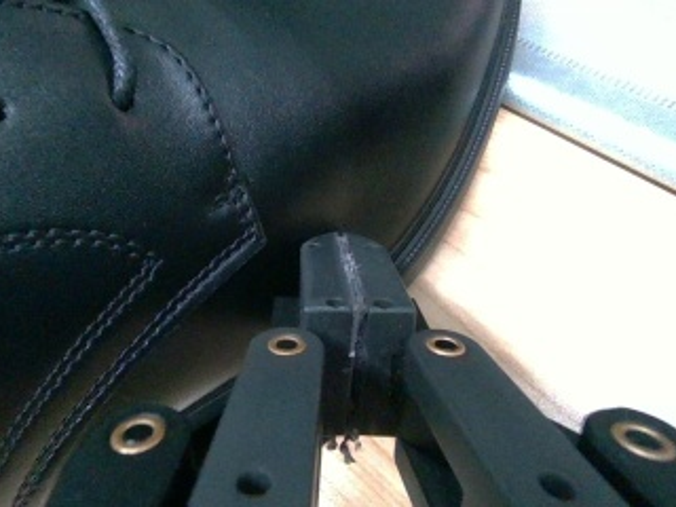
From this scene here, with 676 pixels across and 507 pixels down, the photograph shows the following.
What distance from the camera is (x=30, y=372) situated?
6.3 centimetres

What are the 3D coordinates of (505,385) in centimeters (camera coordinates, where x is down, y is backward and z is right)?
(1.8, -6.6, 2.3)

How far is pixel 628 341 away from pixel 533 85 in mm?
82

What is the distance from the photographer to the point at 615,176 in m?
0.143

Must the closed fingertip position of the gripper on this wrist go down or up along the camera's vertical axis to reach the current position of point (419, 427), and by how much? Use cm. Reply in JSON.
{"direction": "down", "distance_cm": 2.1}

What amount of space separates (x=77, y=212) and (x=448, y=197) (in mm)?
89

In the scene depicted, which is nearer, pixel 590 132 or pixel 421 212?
pixel 421 212

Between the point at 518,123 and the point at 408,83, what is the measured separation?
0.224ft

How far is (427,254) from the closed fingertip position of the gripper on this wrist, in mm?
30

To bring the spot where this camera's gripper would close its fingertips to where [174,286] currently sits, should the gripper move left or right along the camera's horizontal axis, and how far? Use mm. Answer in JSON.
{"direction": "left", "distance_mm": 26}

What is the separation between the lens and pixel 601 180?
143 millimetres

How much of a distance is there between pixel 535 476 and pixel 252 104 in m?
0.067

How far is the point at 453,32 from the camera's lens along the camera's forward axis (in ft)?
0.382

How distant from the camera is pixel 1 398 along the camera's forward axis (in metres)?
0.062

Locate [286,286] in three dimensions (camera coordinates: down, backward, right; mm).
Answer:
(7, -96, -11)

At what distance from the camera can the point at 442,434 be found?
0.062 m

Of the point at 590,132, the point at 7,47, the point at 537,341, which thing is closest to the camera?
the point at 7,47

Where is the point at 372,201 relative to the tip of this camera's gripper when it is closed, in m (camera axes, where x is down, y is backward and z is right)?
(-0.018, 0.007, 0.010)

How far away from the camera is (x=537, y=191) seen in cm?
14.3

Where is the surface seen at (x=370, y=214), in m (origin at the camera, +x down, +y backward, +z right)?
(-0.009, -0.107, 0.007)

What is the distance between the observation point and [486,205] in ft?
0.469

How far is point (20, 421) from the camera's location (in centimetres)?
6.5

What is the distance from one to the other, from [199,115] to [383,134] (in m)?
0.041

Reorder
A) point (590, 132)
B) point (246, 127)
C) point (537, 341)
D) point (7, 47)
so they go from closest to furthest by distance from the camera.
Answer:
point (7, 47) → point (246, 127) → point (537, 341) → point (590, 132)

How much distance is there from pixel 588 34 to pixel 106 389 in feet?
0.595

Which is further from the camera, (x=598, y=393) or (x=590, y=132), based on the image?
(x=590, y=132)

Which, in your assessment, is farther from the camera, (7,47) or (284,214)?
(284,214)
